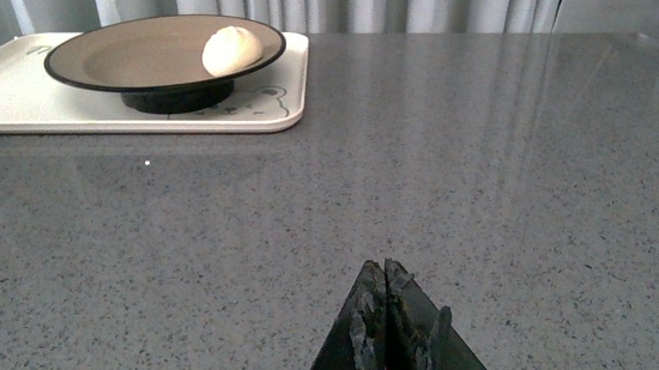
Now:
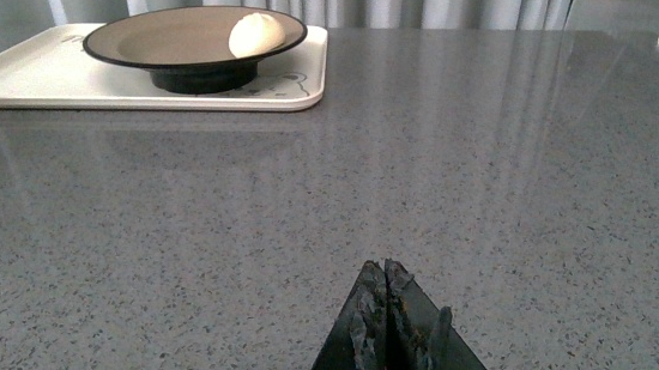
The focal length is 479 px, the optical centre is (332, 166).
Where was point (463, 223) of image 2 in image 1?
[452, 264]
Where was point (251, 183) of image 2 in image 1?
[225, 221]
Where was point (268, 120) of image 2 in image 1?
[245, 143]
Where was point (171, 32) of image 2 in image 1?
[143, 44]
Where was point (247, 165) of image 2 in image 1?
[221, 199]
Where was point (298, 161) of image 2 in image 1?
[277, 192]
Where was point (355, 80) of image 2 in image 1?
[337, 94]
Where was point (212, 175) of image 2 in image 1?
[184, 211]
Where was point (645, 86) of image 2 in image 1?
[637, 96]
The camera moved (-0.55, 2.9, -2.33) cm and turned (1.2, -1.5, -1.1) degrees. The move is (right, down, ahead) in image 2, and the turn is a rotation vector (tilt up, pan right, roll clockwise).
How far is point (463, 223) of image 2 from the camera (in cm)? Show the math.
Same point in image 1: (452, 264)
Lens distortion: small
Corrected for the turn = (452, 264) rotated by (-1.2, 1.5, 1.1) degrees = (464, 278)
Shift in y = 278 − 223 = 55 px
Pixels from centre = 278 − 166 = 112 px
Depth = (focal length × move down − pixels from centre × move ahead) ÷ shift = (479 × 2.9 − 112 × (-2.33)) ÷ 55 = (1389.1 − (-260.96)) ÷ 55 = 1650.06 ÷ 55 = 30.0 cm
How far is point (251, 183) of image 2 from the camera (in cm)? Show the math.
Same point in image 1: (225, 221)
Lens distortion: small
Corrected for the turn = (225, 221) rotated by (-1.2, 1.5, 1.1) degrees = (237, 229)
Shift in y = 229 − 183 = 46 px
Pixels from centre = 229 − 166 = 63 px
Depth = (focal length × move down − pixels from centre × move ahead) ÷ shift = (479 × 2.9 − 63 × (-2.33)) ÷ 46 = (1389.1 − (-146.79)) ÷ 46 = 1535.89 ÷ 46 = 33.4 cm
